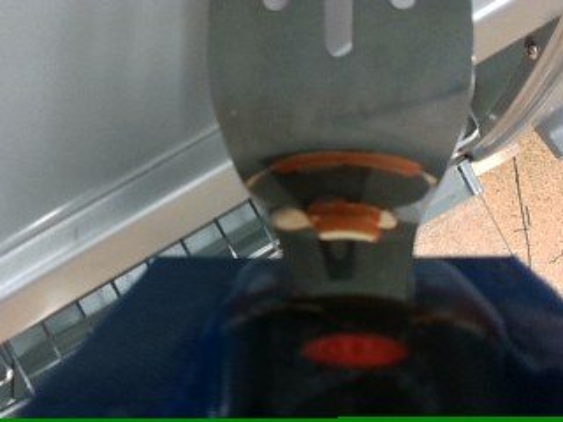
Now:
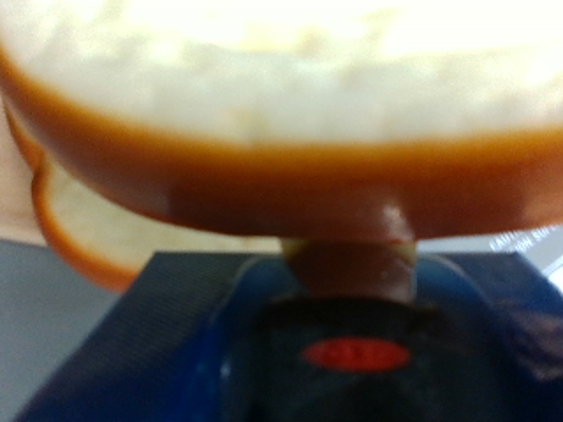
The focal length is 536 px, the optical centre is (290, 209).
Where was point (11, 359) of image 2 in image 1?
out of view
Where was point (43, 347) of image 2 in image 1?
out of view
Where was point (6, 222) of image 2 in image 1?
out of view
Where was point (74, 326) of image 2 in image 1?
out of view
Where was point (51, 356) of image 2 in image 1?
out of view
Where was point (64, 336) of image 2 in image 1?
out of view
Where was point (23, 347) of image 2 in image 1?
out of view
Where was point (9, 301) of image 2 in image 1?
out of view
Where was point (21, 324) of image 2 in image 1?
out of view
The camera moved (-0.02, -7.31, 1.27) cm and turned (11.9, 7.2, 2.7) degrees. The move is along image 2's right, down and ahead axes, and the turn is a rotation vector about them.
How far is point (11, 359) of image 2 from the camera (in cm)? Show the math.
In image 1: out of view, so can't triangulate
Depth by eye ≈ 12.5 cm
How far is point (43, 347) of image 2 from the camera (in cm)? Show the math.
In image 1: out of view, so can't triangulate
Depth by eye ≈ 12.7 cm
